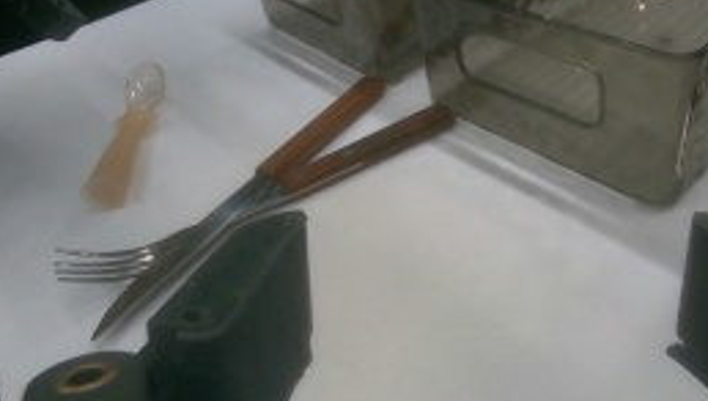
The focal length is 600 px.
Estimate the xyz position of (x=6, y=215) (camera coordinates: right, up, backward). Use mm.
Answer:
(-186, -8, -353)

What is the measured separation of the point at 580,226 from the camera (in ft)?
0.821

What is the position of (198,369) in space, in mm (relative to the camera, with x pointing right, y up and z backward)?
(-17, -19, -70)

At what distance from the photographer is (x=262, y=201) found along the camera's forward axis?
303mm

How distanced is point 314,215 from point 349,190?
2.2cm

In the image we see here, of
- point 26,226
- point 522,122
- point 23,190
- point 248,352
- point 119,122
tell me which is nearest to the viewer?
point 248,352

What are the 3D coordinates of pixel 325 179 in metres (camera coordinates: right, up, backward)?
(-0.013, 0.010, -0.308)

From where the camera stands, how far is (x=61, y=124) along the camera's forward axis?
417mm

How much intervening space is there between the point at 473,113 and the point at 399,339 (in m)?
0.136

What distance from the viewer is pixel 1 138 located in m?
0.418

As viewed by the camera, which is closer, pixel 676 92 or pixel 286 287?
pixel 286 287

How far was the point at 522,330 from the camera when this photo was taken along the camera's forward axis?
21.9 cm

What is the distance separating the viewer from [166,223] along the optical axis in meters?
0.317

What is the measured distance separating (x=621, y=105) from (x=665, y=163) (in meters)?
0.031

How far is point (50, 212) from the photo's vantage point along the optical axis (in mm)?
347

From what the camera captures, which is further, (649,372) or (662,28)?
(662,28)

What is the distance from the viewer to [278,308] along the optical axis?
0.283 feet

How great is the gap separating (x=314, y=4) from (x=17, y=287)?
0.225 metres

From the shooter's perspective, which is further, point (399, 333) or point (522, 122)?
point (522, 122)

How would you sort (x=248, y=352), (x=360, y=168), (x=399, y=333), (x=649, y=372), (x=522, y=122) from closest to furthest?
1. (x=248, y=352)
2. (x=649, y=372)
3. (x=399, y=333)
4. (x=522, y=122)
5. (x=360, y=168)

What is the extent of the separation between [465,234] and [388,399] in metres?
0.084

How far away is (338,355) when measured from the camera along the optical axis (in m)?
0.232

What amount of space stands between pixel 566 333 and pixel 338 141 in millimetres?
172
